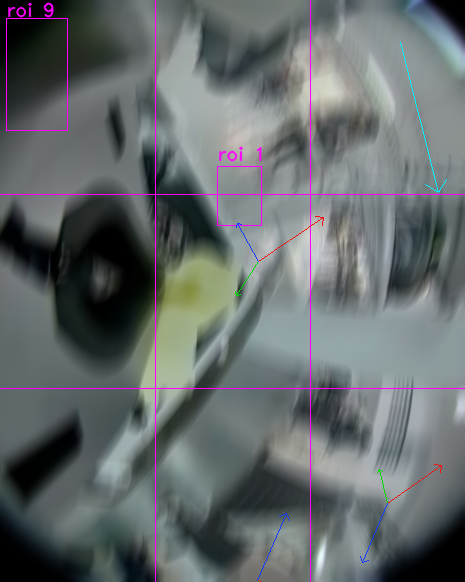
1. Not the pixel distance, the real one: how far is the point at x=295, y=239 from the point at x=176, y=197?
70.5 centimeters
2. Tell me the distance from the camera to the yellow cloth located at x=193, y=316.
11.7 centimeters
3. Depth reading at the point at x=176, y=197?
12.9 centimeters
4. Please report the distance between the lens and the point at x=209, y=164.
101.4 centimeters
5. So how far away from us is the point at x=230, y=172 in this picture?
117.8 centimeters
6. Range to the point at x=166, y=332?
10.6 centimeters
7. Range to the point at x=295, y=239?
69.5 centimeters
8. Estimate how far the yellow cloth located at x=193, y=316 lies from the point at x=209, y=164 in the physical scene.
144.9 centimeters
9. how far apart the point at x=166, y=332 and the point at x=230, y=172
159.5 centimeters
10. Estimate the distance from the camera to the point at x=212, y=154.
102.2 centimeters
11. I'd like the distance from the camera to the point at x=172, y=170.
11.9 centimeters
